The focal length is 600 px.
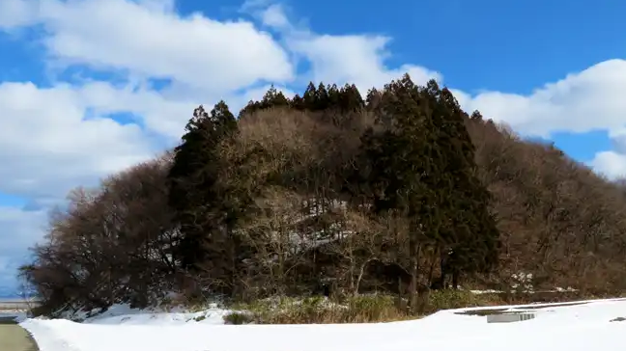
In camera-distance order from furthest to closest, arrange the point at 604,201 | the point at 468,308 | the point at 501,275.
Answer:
the point at 604,201 > the point at 501,275 > the point at 468,308

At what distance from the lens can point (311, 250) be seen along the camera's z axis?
119 ft

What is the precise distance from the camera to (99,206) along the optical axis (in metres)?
47.6

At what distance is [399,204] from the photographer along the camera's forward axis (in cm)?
3161

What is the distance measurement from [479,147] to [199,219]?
22.9 m

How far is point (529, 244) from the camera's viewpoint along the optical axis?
137 feet

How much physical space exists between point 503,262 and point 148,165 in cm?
3151

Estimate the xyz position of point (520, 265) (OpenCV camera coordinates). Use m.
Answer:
(14.41, 6.28, 41.16)

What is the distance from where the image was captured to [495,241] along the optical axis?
36370mm

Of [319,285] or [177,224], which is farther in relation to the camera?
[177,224]

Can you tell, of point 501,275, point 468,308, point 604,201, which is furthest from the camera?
point 604,201

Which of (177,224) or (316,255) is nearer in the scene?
(316,255)

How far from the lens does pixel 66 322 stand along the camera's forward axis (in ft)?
104

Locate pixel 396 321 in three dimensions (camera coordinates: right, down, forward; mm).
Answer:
(3459, 6055, 24553)

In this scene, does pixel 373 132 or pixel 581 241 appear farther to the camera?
pixel 581 241

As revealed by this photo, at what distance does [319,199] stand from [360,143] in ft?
14.9

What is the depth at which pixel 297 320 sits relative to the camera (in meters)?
25.1

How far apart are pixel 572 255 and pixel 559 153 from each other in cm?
1627

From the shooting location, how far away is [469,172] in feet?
120

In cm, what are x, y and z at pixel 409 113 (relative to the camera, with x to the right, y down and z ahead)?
(533, -345, 3292)

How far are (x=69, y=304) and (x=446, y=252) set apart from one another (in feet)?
103

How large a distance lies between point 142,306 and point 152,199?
9244 millimetres

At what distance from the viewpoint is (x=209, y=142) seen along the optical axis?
130ft
